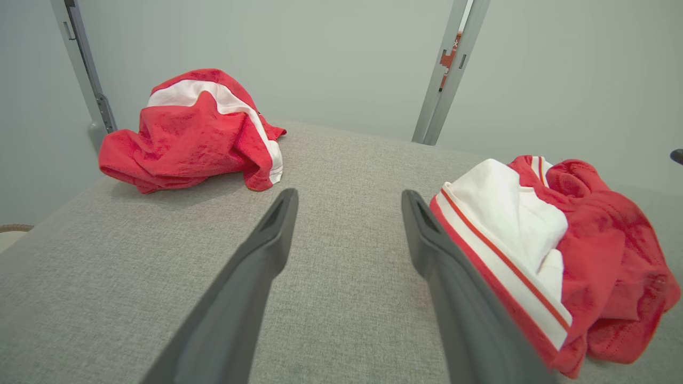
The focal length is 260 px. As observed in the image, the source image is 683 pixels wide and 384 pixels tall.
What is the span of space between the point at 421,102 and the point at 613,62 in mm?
481

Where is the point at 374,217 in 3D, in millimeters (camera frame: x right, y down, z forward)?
(36, 34, 271)

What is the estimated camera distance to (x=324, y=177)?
0.319 meters

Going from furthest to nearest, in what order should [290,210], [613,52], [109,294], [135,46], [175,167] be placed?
[135,46]
[613,52]
[175,167]
[109,294]
[290,210]

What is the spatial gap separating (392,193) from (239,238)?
0.577 feet

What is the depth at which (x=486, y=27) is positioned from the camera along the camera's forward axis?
1.997ft

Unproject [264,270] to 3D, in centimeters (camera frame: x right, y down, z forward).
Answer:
(-2.2, 2.5, 7.6)

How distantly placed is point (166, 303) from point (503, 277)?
225 mm

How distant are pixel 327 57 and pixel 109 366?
694mm

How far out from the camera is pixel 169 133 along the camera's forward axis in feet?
0.823

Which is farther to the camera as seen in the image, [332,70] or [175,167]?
[332,70]

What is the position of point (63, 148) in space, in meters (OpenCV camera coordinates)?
(-0.596, -0.079, 0.534)

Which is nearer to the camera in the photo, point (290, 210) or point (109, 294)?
point (290, 210)

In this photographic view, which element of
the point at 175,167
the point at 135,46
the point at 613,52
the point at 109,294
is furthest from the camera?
the point at 135,46

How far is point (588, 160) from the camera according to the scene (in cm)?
75.8

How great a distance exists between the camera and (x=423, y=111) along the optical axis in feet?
2.398

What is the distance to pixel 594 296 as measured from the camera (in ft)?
0.500

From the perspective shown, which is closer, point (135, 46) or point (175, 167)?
point (175, 167)

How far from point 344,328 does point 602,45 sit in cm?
88.3

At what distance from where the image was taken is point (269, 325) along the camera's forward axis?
178 millimetres

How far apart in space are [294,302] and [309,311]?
13mm

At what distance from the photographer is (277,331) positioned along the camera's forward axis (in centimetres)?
17.6

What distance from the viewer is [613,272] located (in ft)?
0.530
